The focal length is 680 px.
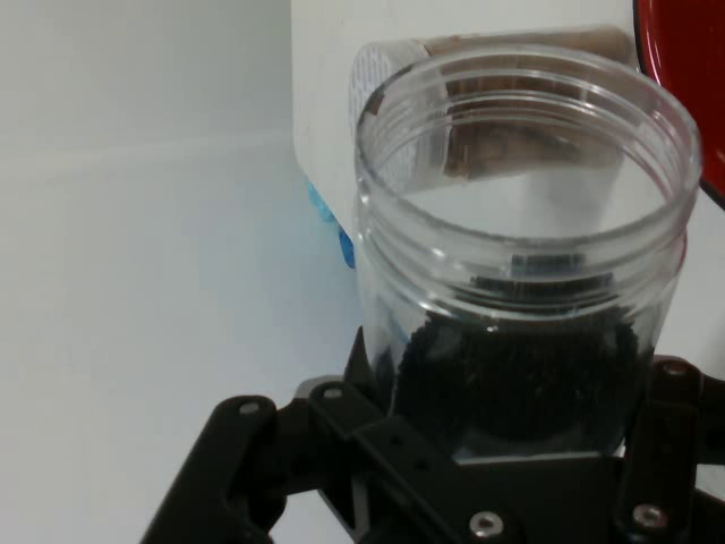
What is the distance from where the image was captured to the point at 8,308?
0.758m

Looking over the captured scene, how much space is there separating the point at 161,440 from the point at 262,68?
556 mm

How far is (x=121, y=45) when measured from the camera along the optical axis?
2.730 ft

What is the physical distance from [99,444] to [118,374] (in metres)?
0.086

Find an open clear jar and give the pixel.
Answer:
[527, 248]

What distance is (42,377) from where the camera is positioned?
2.324ft

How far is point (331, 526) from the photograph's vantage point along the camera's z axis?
1.994 ft

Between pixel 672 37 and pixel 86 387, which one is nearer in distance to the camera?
pixel 672 37

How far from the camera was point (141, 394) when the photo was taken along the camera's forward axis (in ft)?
2.323

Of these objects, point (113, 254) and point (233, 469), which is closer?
point (233, 469)

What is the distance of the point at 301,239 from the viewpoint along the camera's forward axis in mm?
930

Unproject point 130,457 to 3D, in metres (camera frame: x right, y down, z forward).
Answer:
(-0.220, 0.176, 0.654)

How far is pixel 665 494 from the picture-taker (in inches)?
4.04

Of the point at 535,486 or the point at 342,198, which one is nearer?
the point at 535,486

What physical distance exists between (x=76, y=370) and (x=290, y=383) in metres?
0.223

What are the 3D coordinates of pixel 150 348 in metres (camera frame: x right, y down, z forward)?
(-0.234, 0.085, 0.756)

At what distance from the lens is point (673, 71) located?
0.724ft

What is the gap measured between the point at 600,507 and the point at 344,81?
0.574 meters
